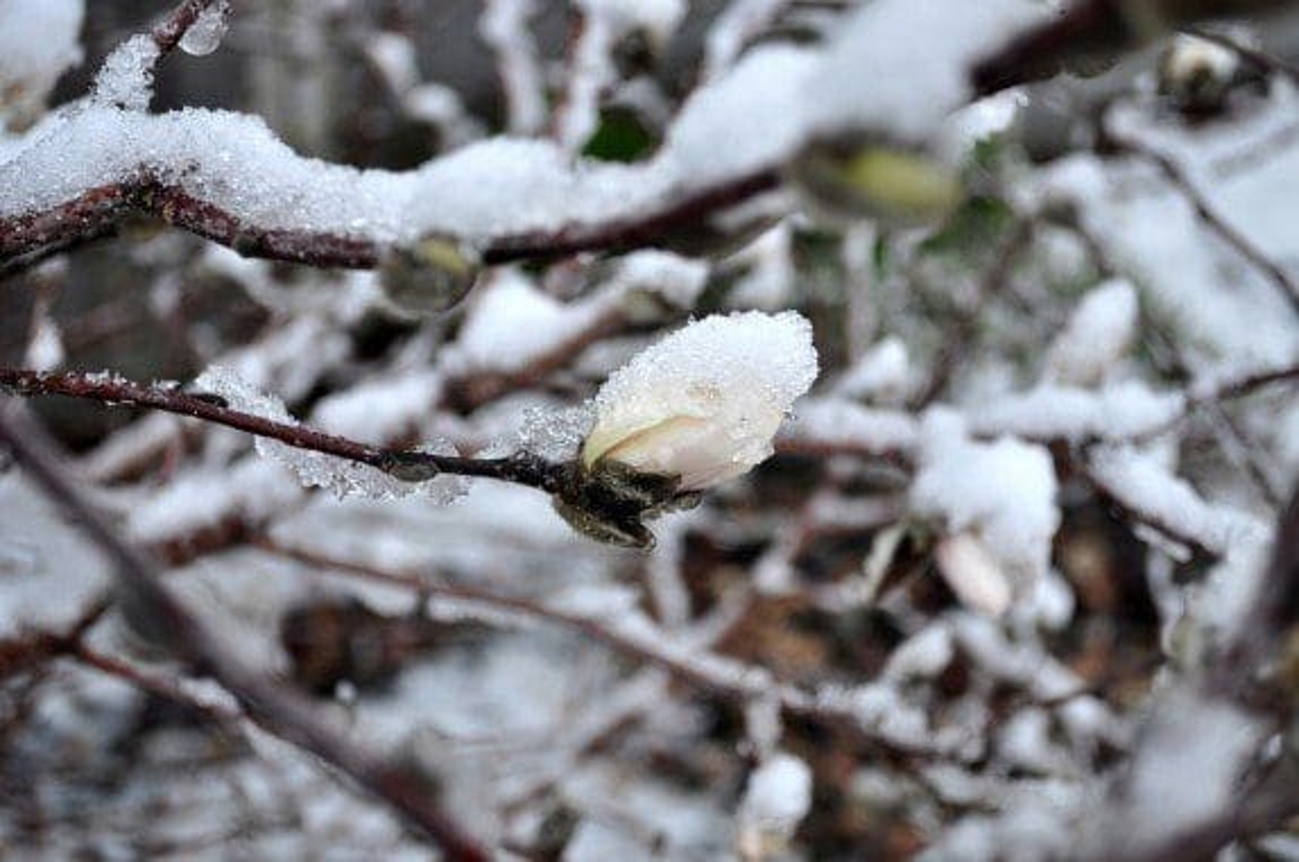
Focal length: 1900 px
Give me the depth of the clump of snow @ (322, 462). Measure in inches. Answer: Close to 11.3 in.
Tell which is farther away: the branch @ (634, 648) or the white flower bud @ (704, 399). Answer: That would be the branch.
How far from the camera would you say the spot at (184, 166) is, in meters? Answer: About 0.268 m.
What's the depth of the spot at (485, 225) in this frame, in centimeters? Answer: Its depth is about 28.0 cm.
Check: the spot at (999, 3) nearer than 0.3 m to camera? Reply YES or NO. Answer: YES
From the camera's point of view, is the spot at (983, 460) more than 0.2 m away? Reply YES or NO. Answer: YES
